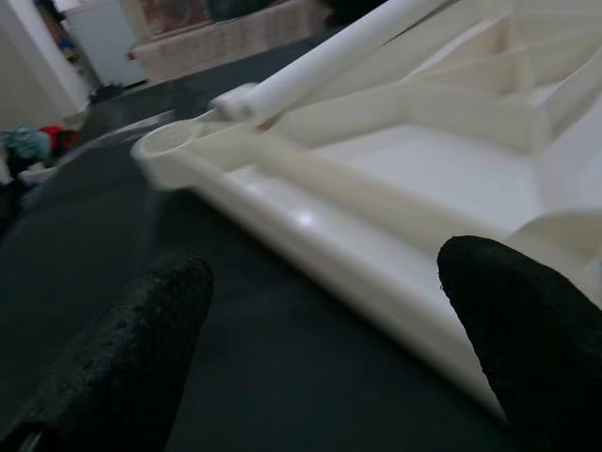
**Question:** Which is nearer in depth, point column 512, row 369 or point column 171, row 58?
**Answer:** Point column 512, row 369.

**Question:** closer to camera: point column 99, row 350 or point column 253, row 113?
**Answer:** Point column 99, row 350.

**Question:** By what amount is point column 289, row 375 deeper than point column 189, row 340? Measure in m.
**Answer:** Approximately 0.101 meters.

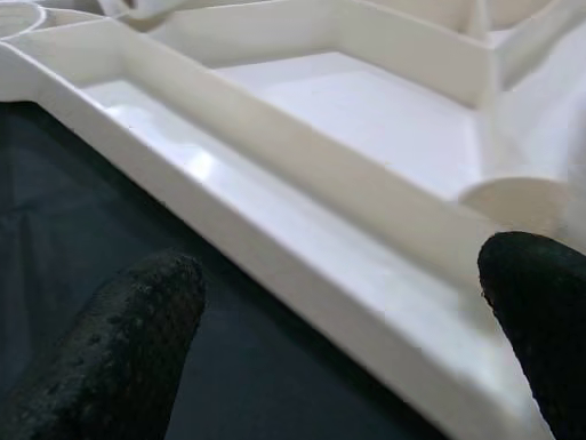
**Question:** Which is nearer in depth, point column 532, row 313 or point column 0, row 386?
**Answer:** Point column 532, row 313.

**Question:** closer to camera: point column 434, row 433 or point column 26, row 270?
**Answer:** Point column 434, row 433.

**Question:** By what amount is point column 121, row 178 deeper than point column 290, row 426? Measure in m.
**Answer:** Approximately 0.082 meters.

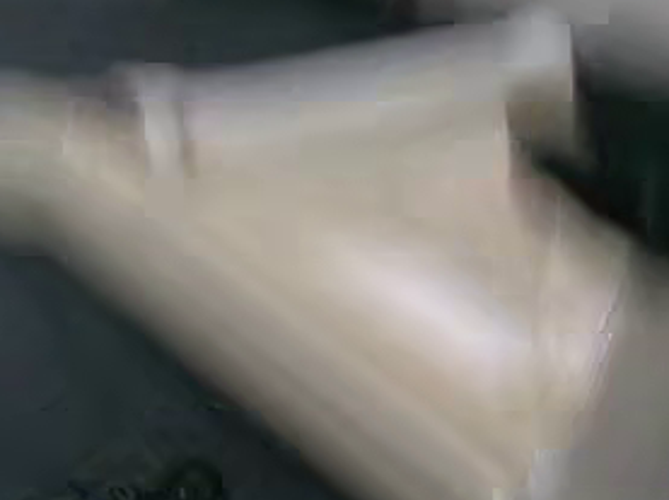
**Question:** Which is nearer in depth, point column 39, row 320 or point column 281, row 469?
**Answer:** Point column 281, row 469.

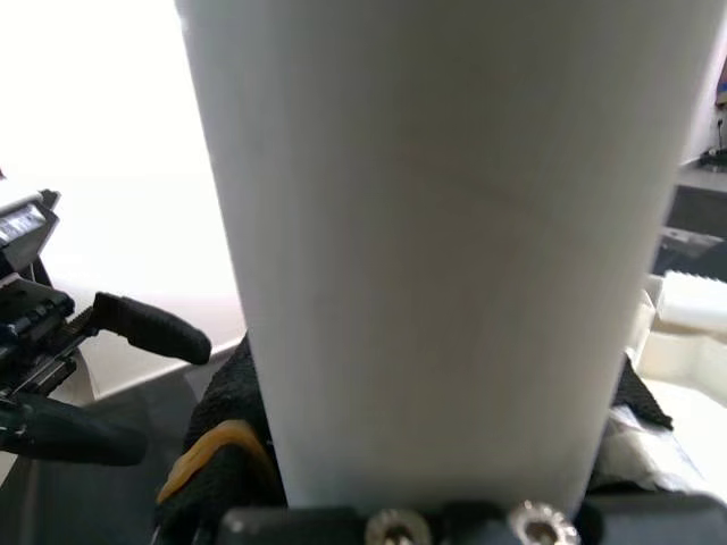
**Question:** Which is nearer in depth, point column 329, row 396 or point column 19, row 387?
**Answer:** Point column 329, row 396.

